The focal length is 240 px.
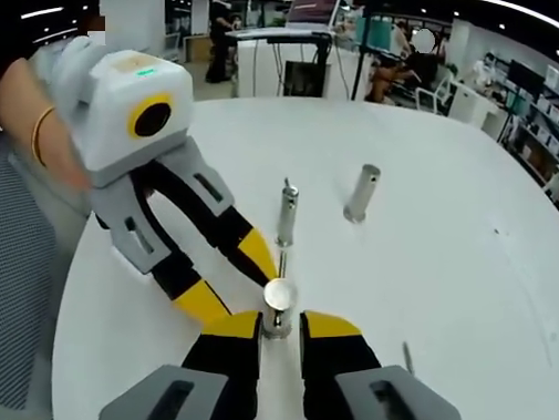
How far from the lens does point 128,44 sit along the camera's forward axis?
2190 mm

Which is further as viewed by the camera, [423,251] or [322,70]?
[322,70]

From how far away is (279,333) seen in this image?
151 millimetres

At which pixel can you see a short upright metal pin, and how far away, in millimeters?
(280, 309), 115 millimeters

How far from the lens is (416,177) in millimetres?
330

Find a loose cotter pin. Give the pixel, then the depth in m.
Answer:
(406, 357), 0.147 m

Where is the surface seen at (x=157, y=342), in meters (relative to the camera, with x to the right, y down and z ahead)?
(-0.094, 0.105, 0.144)

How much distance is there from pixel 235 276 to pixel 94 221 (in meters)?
0.194

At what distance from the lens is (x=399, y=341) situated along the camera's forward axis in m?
0.158

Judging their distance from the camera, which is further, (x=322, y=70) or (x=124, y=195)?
(x=322, y=70)

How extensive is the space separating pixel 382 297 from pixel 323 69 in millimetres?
787

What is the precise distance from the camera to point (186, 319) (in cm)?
16.3

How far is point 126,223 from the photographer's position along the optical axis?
0.374ft

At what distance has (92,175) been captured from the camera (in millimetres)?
98

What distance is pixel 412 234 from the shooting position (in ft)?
0.805

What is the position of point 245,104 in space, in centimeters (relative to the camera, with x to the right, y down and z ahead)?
(-7.5, -23.5, 48.4)

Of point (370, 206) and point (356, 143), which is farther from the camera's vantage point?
point (356, 143)

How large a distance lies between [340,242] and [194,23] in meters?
5.198

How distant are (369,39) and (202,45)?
3645 millimetres
